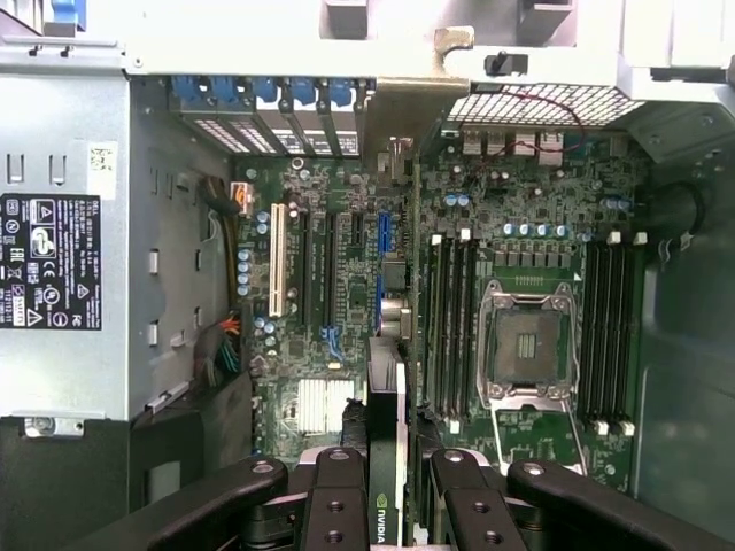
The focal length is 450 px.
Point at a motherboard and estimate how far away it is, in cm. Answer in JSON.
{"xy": [526, 266], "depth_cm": 35.5}
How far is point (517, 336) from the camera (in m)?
0.357
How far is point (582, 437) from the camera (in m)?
0.361
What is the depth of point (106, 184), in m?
0.211
